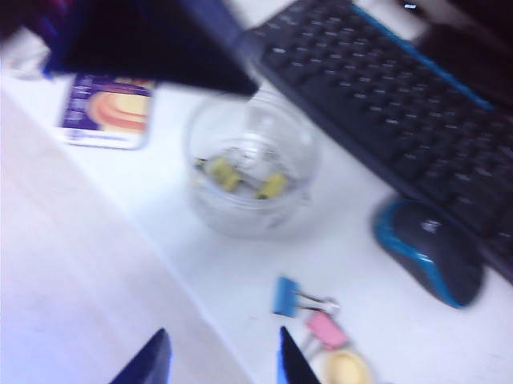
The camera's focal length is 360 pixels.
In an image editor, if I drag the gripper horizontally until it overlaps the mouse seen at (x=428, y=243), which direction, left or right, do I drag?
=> Right.
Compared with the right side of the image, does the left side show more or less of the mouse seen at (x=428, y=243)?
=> Less.
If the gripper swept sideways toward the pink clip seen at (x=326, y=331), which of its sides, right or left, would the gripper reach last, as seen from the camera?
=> Right.
